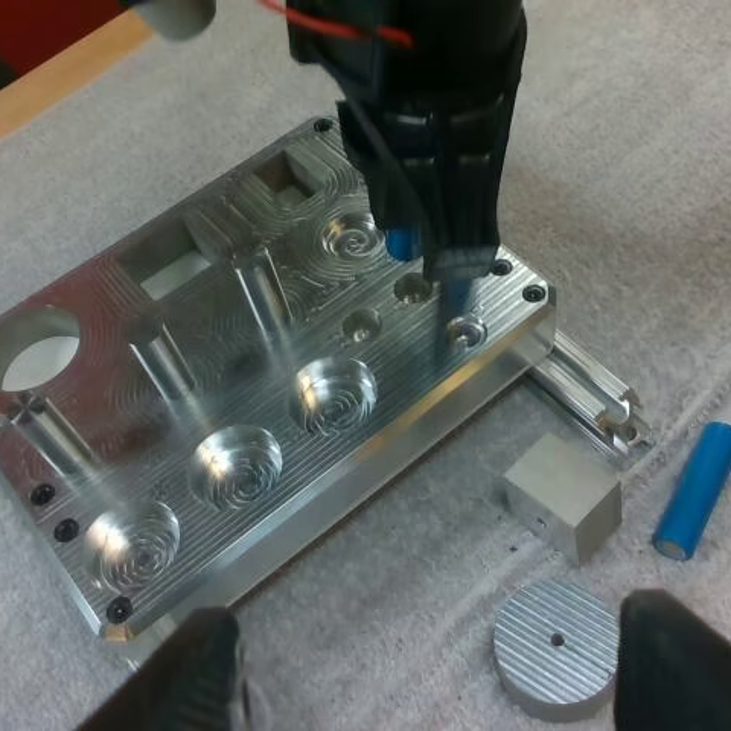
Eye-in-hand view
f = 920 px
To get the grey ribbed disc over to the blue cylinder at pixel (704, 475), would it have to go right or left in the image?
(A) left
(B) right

B

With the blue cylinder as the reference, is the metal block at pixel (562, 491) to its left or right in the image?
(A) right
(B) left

B

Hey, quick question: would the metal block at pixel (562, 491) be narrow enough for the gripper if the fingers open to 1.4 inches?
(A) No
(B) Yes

A

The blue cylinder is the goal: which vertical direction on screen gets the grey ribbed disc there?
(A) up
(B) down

A

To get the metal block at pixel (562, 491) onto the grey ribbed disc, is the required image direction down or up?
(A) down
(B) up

A

